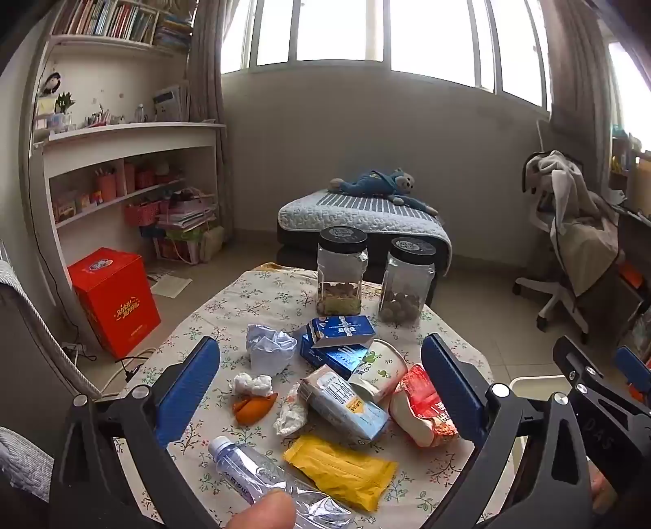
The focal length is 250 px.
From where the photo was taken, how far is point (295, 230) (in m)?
0.800

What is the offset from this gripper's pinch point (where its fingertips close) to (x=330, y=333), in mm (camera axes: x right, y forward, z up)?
(16, 250, -65)

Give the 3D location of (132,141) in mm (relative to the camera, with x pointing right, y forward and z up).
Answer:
(-685, 632, 465)

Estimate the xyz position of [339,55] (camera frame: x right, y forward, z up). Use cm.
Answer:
(10.4, 98.0, 114.8)

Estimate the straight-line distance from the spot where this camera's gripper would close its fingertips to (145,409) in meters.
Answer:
0.093

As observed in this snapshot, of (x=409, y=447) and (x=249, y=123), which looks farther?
(x=249, y=123)

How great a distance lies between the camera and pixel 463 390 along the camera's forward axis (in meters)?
0.071

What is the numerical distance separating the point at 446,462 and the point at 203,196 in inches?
55.08

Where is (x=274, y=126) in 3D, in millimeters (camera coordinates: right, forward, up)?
(-250, 1193, 776)

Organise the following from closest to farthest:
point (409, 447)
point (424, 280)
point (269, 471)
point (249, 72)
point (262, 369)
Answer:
point (269, 471) < point (409, 447) < point (262, 369) < point (424, 280) < point (249, 72)

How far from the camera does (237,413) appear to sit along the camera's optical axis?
0.286m

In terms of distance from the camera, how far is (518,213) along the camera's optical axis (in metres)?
1.095

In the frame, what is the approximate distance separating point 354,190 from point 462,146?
2.209ft

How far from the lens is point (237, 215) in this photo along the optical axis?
1.471 metres

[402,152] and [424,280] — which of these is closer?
[424,280]

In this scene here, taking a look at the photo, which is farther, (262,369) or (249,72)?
(249,72)

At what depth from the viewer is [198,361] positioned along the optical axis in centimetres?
8.8

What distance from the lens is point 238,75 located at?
1.073m

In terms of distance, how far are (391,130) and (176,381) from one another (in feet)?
4.354

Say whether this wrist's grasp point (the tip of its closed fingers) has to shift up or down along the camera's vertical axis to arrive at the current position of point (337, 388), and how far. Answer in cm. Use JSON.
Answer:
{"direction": "down", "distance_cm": 11.8}

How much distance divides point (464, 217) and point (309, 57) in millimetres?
1236

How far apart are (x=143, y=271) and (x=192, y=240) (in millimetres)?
507

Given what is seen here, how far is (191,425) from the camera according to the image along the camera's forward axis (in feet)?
0.868

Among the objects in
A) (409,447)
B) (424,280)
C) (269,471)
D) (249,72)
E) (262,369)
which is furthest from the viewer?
(249,72)

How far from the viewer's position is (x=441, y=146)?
3.507ft

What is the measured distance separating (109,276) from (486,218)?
1.711 m

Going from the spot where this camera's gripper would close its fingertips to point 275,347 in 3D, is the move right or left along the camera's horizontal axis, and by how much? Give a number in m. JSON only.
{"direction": "left", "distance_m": 0.064}
